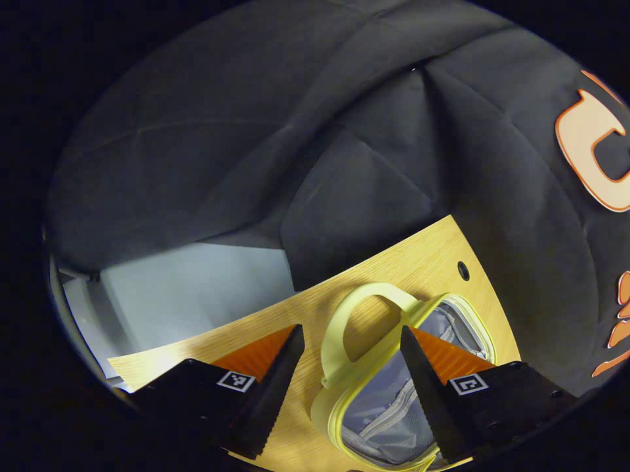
[INFO] dist the spot at pixel (422, 338) to the pale floor at (186, 282) (cm): 106.8
[INFO] the pale floor at (186, 282) z distance from camera (cm): 87.9
[INFO] the spot at pixel (422, 338) z-depth (cm): 10.7
[INFO] nearer item, the spot at pixel (464, 242) vs the spot at pixel (301, 266): spot at pixel (464, 242)
[INFO] depth of the spot at pixel (268, 176) (cm): 64.3
[INFO] the spot at pixel (278, 295) depth (cm): 103.4
[INFO] the spot at pixel (226, 269) observed depth (cm): 99.8
[INFO] distance camera to the spot at pixel (269, 264) (cm): 109.8
